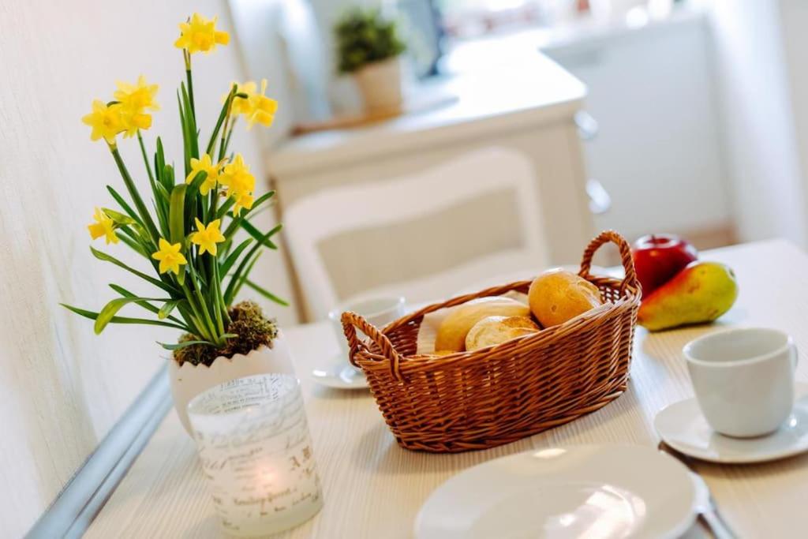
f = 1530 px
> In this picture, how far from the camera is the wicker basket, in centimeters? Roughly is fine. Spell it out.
one hundred twenty-six centimetres
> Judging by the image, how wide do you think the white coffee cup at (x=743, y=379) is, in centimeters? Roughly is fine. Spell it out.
nine centimetres
